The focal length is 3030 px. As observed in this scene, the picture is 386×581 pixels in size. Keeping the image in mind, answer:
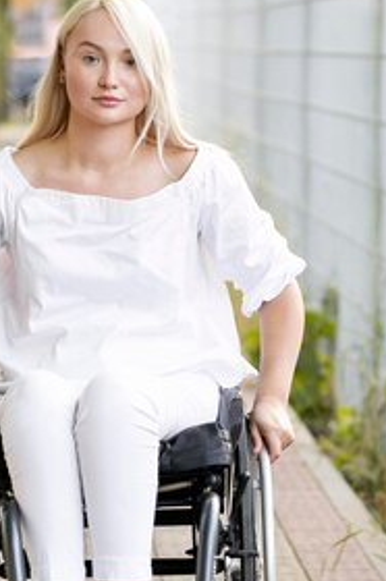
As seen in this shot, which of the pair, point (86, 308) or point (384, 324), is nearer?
point (86, 308)

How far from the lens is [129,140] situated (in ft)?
20.6

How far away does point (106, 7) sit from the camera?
6099mm

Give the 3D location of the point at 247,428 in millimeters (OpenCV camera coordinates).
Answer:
(109, 274, 6021)

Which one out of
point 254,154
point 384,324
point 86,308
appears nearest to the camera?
point 86,308

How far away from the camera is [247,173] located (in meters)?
16.7

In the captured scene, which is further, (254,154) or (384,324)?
(254,154)

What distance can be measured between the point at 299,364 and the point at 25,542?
20.9ft

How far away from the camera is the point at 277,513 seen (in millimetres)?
9232

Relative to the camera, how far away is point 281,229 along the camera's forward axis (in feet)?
48.3

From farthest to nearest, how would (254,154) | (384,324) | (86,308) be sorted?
1. (254,154)
2. (384,324)
3. (86,308)

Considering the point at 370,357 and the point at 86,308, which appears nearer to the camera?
the point at 86,308

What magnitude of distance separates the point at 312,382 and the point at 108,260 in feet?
19.9

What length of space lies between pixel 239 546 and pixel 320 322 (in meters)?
6.21

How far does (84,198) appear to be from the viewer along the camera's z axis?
614cm

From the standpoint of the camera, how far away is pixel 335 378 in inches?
468

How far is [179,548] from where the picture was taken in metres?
8.97

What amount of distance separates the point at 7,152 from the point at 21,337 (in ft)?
1.31

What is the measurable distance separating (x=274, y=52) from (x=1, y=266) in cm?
899

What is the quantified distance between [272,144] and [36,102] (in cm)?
883

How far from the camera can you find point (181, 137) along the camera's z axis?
6.23 metres

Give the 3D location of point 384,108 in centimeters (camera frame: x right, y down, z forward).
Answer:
(67, -63, 1056)

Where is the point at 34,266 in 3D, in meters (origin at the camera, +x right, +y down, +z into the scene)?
(-0.32, -0.05, 6.07)
